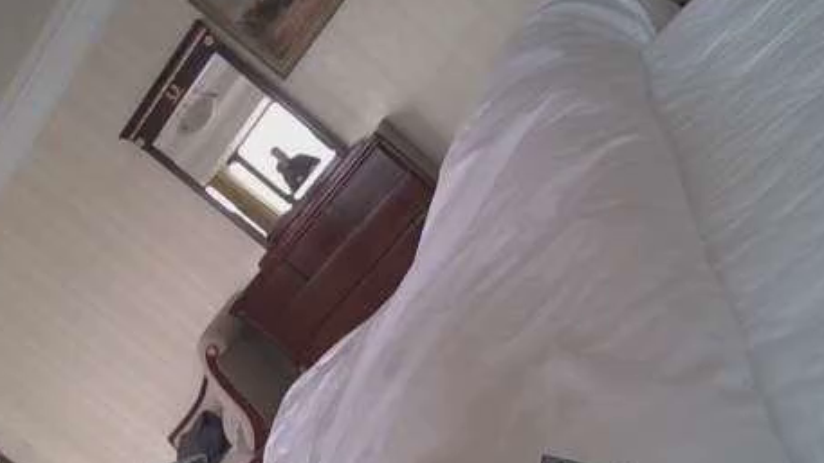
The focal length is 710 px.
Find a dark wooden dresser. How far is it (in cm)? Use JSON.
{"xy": [343, 247], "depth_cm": 336.0}
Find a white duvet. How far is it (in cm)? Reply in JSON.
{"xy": [664, 283], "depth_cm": 63.7}
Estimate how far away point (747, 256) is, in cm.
72.9
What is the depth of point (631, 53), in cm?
150.4
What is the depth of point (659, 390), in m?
0.515
